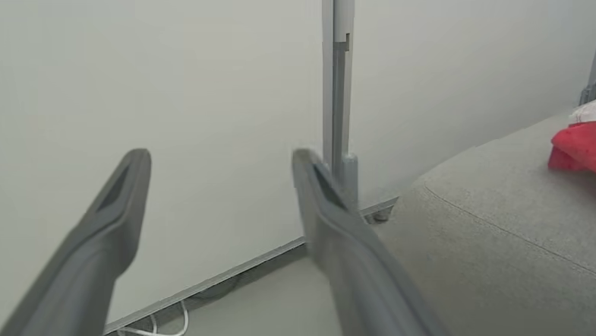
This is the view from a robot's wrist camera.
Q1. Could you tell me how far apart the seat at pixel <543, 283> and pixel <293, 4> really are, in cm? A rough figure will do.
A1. Approximately 52 cm

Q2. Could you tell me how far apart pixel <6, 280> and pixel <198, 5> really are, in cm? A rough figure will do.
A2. Approximately 51 cm

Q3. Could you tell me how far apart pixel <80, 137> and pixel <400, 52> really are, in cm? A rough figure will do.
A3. Approximately 68 cm

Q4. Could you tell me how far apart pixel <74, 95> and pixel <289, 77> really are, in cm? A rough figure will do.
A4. Approximately 38 cm

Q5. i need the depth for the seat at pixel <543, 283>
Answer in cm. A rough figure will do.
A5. Approximately 42 cm

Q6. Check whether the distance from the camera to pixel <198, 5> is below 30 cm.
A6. No

